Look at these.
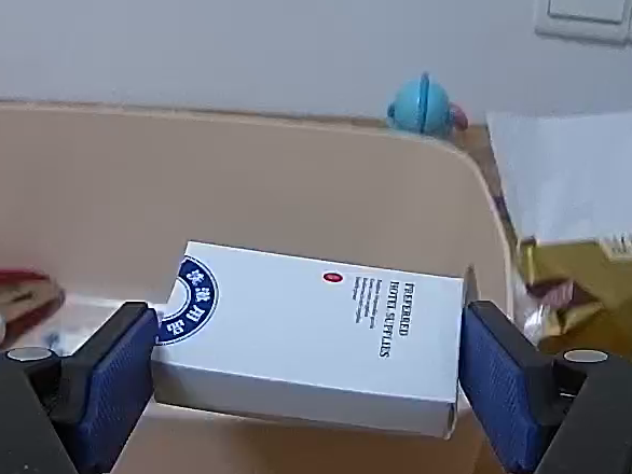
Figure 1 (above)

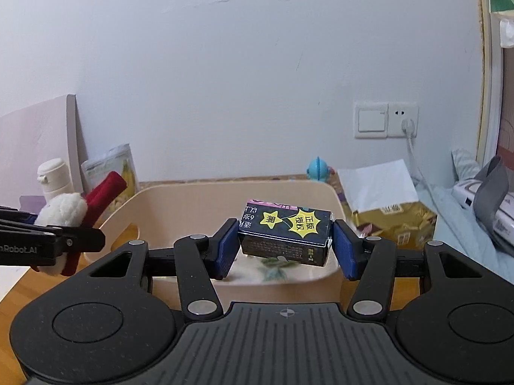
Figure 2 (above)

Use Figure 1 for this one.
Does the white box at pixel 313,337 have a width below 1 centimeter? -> no
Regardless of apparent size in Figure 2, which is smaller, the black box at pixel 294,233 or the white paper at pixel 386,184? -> the black box
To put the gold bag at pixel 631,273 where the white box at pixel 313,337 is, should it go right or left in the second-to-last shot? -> left
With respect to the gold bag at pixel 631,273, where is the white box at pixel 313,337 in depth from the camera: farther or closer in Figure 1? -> closer
